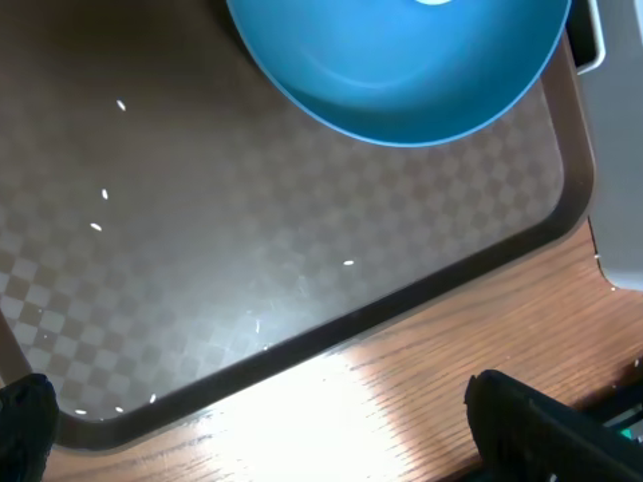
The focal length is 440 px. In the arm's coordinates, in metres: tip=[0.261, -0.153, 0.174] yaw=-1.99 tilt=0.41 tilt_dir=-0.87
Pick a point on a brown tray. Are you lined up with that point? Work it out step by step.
Brown tray: pixel (177, 238)
Going straight down, the gripper lands at: (203, 269)
Error right in the image ≈ -0.017 m
Error up in the image ≈ 0.020 m
Image right, in the arm's axes = (cos(yaw), sin(yaw)) = (cos(-1.99), sin(-1.99)) = (-0.407, -0.913)
Image up, in the arm's axes = (-sin(yaw), cos(yaw)) = (0.913, -0.407)
Move = error right · image right + error up · image up = -0.017 · (-0.407, -0.913) + 0.020 · (0.913, -0.407) = (0.025, 0.007) m
Target = tip + move = (0.261, -0.153) + (0.025, 0.007) = (0.286, -0.146) m
Distance to move = √(0.025² + 0.007²) = 0.026 m
Lined up (within 0.02 m)? 0.026 ≥ 0.02, so no
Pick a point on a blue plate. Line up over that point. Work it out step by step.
Blue plate: pixel (406, 71)
Going straight down, the gripper lands at: (203, 269)
Error right in the image ≈ 0.130 m
Error up in the image ≈ 0.128 m
Image right, in the arm's axes = (cos(yaw), sin(yaw)) = (cos(-1.99), sin(-1.99)) = (-0.407, -0.913)
Image up, in the arm's axes = (-sin(yaw), cos(yaw)) = (0.913, -0.407)
Move = error right · image right + error up · image up = 0.130 · (-0.407, -0.913) + 0.128 · (0.913, -0.407) = (0.064, -0.171) m
Target = tip + move = (0.261, -0.153) + (0.064, -0.171) = (0.325, -0.324) m
Distance to move = √(0.064² + (-0.171)²) = 0.183 m
Lined up before moving (within 0.02 m)? 0.183 ≥ 0.02, so no
